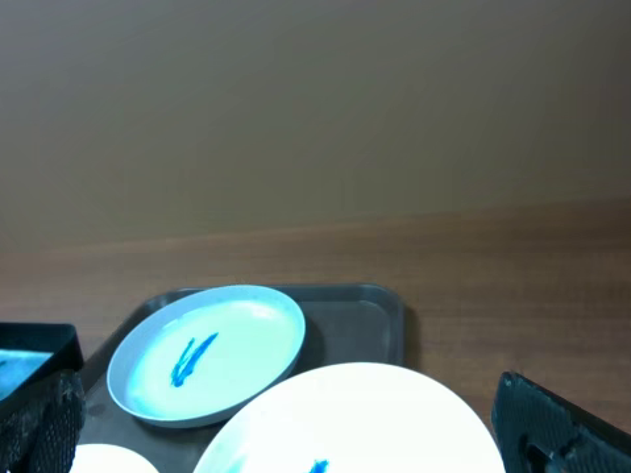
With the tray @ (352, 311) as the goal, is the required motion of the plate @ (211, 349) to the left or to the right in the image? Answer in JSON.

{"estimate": "right"}

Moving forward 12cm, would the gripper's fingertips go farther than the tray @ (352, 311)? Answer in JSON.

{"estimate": false}

